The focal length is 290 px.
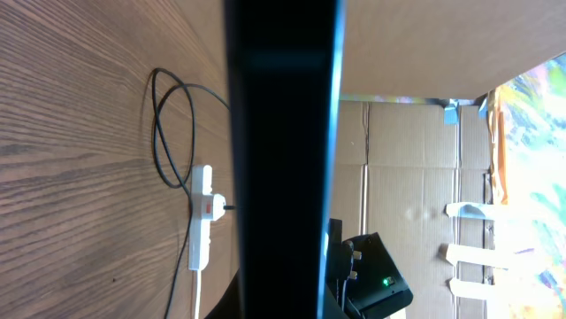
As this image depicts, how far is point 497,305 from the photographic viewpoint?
92.0cm

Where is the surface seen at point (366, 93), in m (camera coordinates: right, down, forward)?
(0.268, -0.215, 0.927)

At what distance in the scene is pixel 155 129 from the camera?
406 mm

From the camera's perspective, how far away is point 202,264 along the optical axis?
56.9cm

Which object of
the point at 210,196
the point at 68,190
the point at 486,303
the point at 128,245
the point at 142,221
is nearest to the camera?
the point at 68,190

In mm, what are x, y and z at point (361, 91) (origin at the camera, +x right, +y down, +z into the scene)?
(246, -216, 909)

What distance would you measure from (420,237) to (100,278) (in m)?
0.916

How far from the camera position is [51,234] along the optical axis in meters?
0.236

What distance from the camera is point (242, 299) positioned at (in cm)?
6.2

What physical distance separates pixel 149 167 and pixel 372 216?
29.63 inches

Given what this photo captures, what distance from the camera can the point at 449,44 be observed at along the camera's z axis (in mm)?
565

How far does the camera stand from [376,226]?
94.7 cm

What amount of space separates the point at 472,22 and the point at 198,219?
0.601m

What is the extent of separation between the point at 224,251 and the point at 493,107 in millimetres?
975

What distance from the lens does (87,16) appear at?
10.60 inches

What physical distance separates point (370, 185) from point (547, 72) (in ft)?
2.269

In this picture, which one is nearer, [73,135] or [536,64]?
[73,135]

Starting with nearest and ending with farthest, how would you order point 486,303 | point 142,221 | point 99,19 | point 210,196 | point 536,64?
point 99,19 < point 142,221 < point 210,196 < point 536,64 < point 486,303

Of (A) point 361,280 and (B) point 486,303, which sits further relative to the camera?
(B) point 486,303

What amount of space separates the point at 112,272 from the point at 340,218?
745 millimetres

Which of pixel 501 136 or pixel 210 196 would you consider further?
pixel 501 136

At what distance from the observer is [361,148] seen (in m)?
0.957

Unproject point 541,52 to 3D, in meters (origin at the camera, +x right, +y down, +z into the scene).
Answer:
(0.517, -0.215, 0.570)
